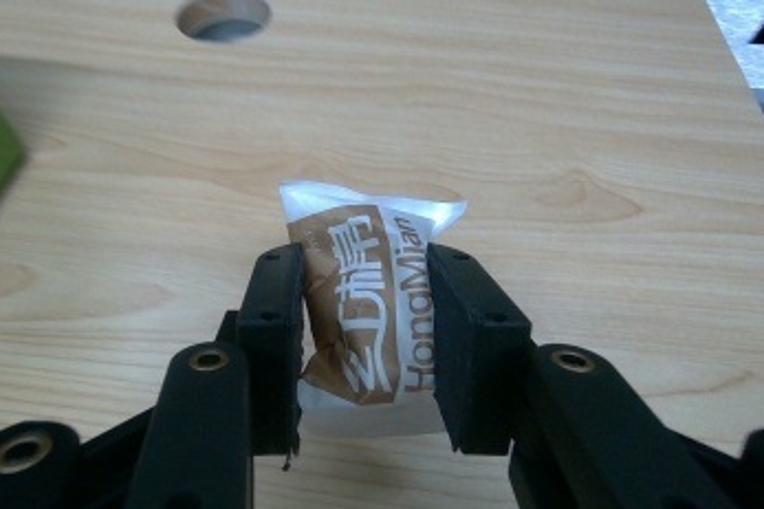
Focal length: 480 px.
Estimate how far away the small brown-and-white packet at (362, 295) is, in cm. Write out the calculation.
True size ≈ 4.7 cm
Endpoints: (347, 435), (373, 196)
Size in pixels = √((373 − 347)² + (435 − 196)²) = 240 px
Distance from the camera = focal length × true size / size in pixels = 480 × 4.7 / 240 = 9.4 cm
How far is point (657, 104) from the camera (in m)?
0.207
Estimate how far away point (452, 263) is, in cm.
9.1
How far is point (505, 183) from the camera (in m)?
0.184
